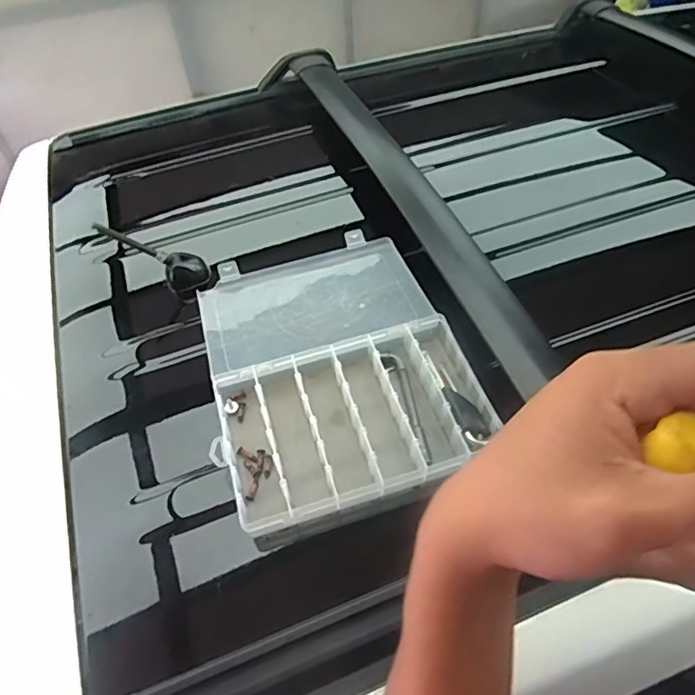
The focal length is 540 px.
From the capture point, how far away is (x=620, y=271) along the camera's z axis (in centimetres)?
127.7

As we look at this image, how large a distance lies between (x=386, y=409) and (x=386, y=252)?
0.246 meters

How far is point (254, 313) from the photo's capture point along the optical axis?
27.21 inches

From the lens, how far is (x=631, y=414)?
19.8cm

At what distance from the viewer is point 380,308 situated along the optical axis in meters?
0.681

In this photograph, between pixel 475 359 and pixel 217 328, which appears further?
pixel 217 328

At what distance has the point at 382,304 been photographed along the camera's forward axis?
68.5 cm

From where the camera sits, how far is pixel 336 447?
58.2cm

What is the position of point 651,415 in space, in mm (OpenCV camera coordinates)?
(112, 25, 198)

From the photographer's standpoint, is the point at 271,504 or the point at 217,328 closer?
the point at 271,504

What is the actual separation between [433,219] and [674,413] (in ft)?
1.858

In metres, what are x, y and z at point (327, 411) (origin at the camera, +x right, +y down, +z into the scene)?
(-0.022, 0.072, 0.611)

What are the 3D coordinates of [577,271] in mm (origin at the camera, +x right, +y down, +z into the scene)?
(571, -188, 1338)

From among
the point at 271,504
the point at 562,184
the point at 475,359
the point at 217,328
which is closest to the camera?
the point at 271,504

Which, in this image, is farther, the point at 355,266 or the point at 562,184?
the point at 562,184

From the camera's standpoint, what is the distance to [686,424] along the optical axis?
19.2 centimetres

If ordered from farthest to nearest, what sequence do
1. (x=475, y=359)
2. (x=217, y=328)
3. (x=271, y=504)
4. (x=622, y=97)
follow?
(x=622, y=97) → (x=217, y=328) → (x=475, y=359) → (x=271, y=504)

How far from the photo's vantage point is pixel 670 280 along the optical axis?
121.7cm

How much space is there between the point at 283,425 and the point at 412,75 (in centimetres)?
103.5

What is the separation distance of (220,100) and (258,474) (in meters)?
0.849

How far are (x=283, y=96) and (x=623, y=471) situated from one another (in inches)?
42.12

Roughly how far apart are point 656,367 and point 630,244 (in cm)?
117.5

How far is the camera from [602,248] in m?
1.268
